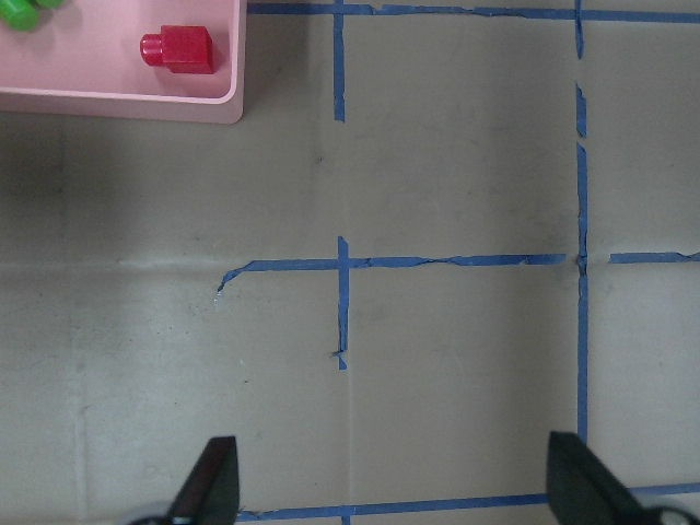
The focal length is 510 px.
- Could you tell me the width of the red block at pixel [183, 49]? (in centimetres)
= 4.0
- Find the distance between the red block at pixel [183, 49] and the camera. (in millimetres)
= 437
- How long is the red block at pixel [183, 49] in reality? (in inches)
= 2.4
